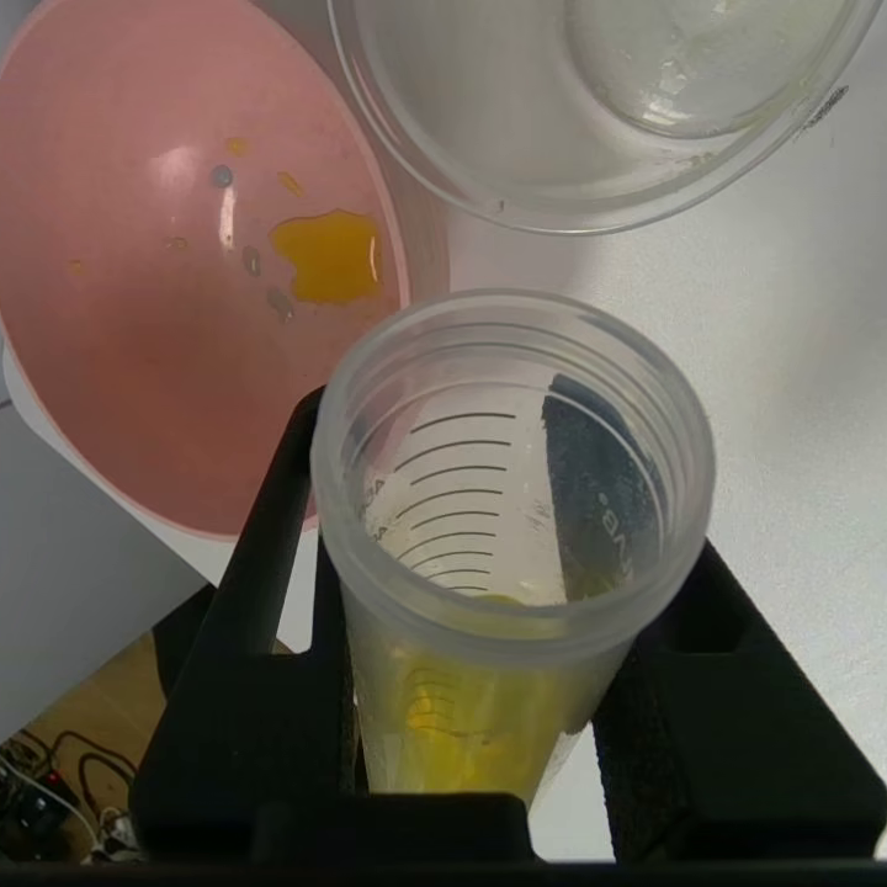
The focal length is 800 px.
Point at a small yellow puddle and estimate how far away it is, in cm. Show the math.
Position in the image: (329, 255)
Edge pixels: (320, 215), (338, 304)
Span in the image = sqrt((338 - 320)**2 + (304 - 215)**2) = 91 px
Actual span ~ 2.9 cm
Distance from the camera = focal length * actual span / span in the image = 800 * 2.9 / 91 = 25.5 cm
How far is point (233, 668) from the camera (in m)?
0.077
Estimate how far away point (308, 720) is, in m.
0.072
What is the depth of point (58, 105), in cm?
22.9
